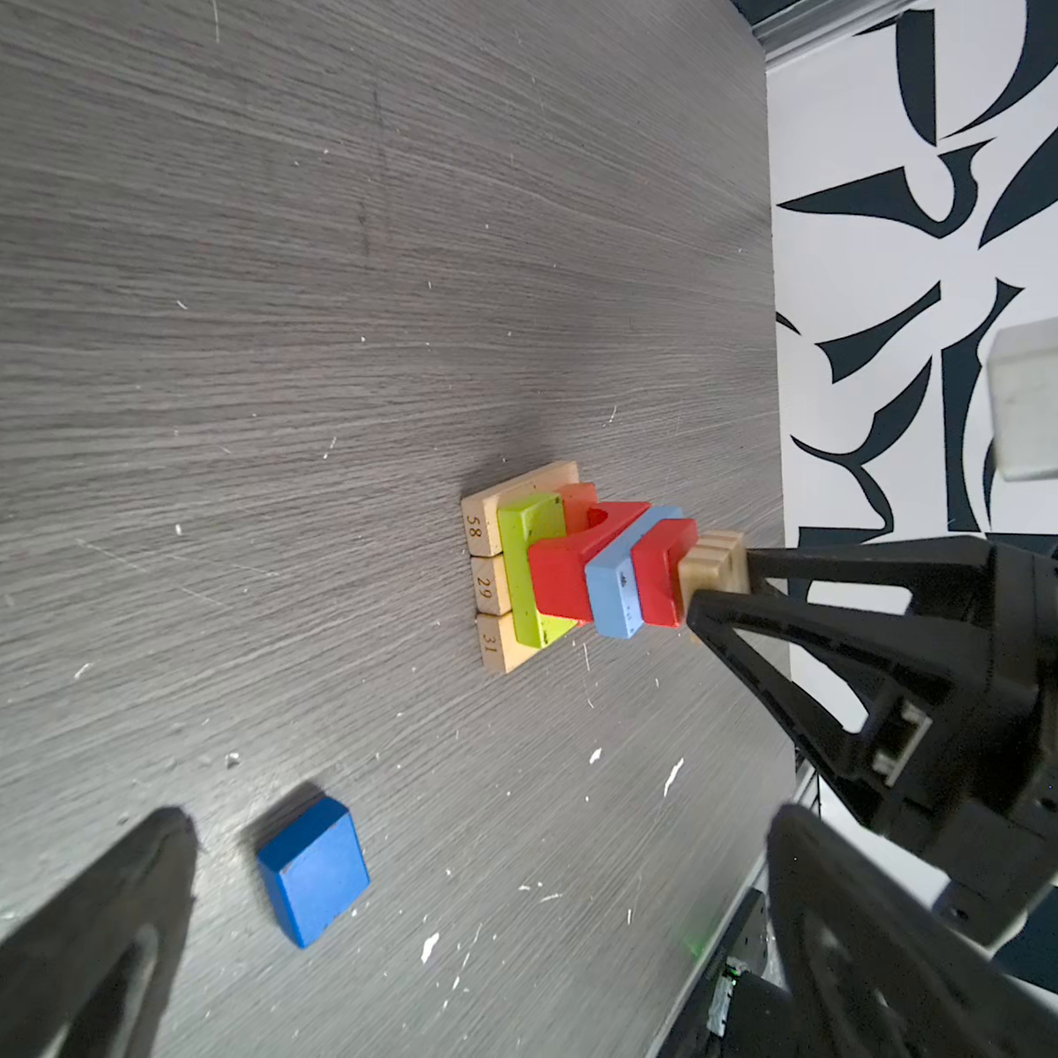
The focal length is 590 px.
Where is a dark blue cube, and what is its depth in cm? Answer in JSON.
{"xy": [314, 868], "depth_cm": 19.2}
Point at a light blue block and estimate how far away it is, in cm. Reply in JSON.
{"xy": [614, 589], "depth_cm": 22.1}
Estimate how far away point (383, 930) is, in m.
0.232
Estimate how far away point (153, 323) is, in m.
0.171
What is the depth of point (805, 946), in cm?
8.4
